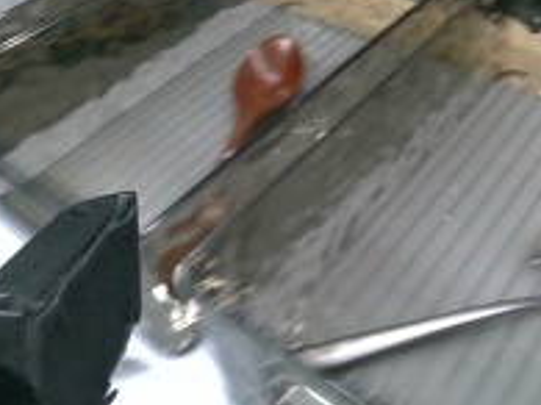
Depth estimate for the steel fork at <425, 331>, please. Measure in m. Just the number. 0.242
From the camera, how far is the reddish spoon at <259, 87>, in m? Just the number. 0.345
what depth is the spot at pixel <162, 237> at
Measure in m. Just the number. 0.206
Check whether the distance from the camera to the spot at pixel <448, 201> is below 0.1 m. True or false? False
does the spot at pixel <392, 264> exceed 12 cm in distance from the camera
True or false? True
